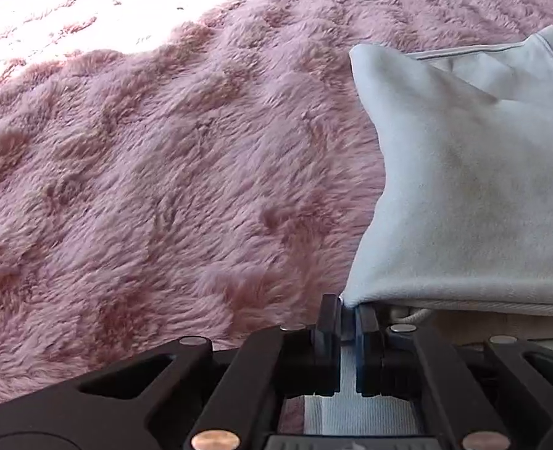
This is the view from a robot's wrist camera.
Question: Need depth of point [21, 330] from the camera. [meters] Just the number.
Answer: 0.17

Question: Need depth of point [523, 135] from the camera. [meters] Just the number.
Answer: 0.22

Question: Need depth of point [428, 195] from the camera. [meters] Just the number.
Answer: 0.18

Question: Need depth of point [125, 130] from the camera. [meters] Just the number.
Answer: 0.28

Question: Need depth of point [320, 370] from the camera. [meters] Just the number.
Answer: 0.10

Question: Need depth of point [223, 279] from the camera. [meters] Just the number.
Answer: 0.18

